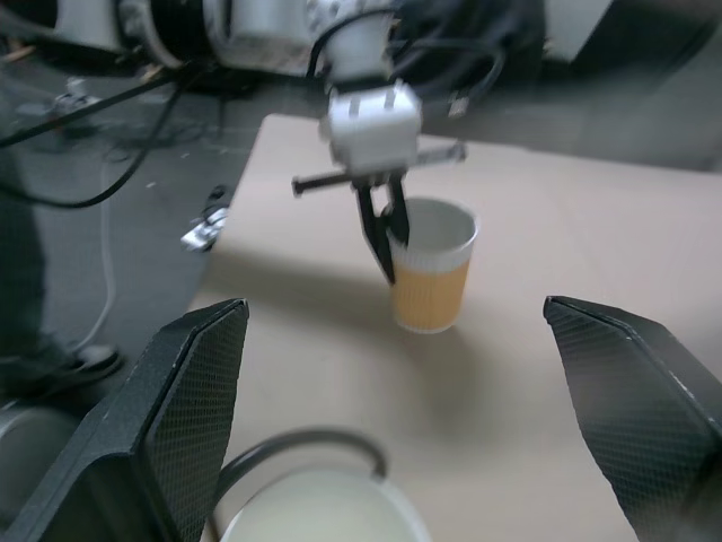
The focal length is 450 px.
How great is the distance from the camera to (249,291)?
38.3 cm

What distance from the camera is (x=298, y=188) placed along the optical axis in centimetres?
32.8

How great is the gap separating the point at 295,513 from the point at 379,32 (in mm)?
302

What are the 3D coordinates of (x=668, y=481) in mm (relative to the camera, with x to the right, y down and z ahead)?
(46, 31, 65)

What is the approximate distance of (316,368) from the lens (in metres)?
0.329

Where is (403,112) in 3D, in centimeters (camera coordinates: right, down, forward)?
(2.9, -9.6, 26.8)

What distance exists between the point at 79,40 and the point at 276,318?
0.238m

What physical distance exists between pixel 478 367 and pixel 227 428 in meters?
0.289

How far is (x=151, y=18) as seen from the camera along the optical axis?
29.8cm

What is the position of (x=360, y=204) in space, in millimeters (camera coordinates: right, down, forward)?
(4, -48, 321)

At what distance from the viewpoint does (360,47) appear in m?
0.295

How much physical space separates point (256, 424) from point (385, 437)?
0.083 m

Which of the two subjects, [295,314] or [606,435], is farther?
[295,314]

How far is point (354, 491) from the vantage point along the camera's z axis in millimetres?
258

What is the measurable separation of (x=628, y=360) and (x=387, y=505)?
219 mm

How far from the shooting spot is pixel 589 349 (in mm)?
85

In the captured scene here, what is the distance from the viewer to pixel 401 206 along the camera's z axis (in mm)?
315

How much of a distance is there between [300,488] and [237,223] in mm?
281

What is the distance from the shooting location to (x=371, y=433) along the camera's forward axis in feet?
0.955

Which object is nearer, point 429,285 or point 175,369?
point 175,369
